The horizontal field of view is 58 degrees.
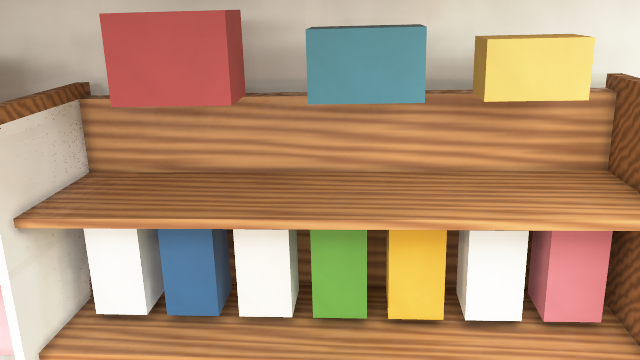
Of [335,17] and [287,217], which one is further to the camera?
[335,17]

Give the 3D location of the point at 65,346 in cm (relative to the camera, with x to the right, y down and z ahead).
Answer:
(-83.2, 54.4, 190.5)

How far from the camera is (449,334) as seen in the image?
1.915 metres

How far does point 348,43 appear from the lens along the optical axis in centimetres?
170.3

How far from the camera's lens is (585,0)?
82.39 inches

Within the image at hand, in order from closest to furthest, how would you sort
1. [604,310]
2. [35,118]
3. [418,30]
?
[418,30], [35,118], [604,310]

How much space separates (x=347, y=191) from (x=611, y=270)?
973mm

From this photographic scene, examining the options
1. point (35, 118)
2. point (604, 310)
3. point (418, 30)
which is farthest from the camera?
point (604, 310)

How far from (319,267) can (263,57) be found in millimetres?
849

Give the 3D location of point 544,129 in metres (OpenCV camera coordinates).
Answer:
(0.785, -0.176, 2.037)

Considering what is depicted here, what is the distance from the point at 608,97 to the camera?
1990 mm

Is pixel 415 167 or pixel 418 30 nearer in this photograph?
pixel 418 30

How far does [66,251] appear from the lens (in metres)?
2.047

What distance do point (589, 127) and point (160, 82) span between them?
1.448 metres

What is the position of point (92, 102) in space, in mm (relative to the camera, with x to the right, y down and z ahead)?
(-834, -284, 2136)

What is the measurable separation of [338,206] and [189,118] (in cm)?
70.8

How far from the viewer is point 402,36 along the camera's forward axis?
168.5 cm

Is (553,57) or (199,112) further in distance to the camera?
(199,112)

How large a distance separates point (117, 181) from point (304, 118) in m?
0.708

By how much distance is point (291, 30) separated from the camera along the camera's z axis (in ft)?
7.225

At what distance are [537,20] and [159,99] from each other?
4.493ft

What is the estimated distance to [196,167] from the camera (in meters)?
2.177

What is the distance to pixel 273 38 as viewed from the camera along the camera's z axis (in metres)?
2.216
